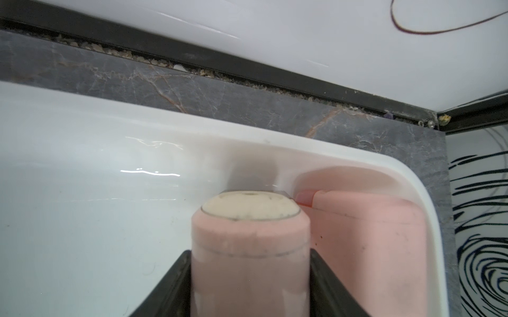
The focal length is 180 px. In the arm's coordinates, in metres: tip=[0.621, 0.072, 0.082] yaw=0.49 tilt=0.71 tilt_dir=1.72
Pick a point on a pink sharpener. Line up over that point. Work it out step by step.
Pink sharpener: at (250, 233)
Where the gripper would land: (249, 258)
Offset right in the image: about -0.009 m
Offset up in the image: about 0.019 m
Image right, in the arm's axes = (cos(yaw), sin(yaw)) = (cos(0.49), sin(0.49)) = (0.882, 0.471)
Image up, in the arm's axes = (-sin(yaw), cos(yaw)) = (-0.471, 0.882)
Move = offset right * image right + offset up * image up = -0.009 * (0.882, 0.471) + 0.019 * (-0.471, 0.882) = (-0.017, 0.013) m
Goal = tip + move = (0.621, 0.072) + (-0.017, 0.013) = (0.604, 0.085) m
Length of the move = sqrt((-0.017)^2 + 0.013^2) = 0.021 m
Lined up before the move (within 0.02 m)? 0.021 >= 0.02, so no
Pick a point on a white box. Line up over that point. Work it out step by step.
White box: at (302, 148)
Where the gripper would land: (249, 258)
Offset right in the image: about 0.027 m
Offset up in the image: about 0.056 m
Image right, in the arm's axes = (cos(yaw), sin(yaw)) = (cos(0.49), sin(0.49)) = (0.882, 0.471)
Image up, in the arm's axes = (-sin(yaw), cos(yaw)) = (-0.471, 0.882)
Move = offset right * image right + offset up * image up = 0.027 * (0.882, 0.471) + 0.056 * (-0.471, 0.882) = (-0.003, 0.062) m
Goal = tip + move = (0.621, 0.072) + (-0.003, 0.062) = (0.618, 0.134) m
Length of the move = sqrt((-0.003)^2 + 0.062^2) = 0.062 m
Lined up before the move (within 0.02 m)? 0.062 >= 0.02, so no
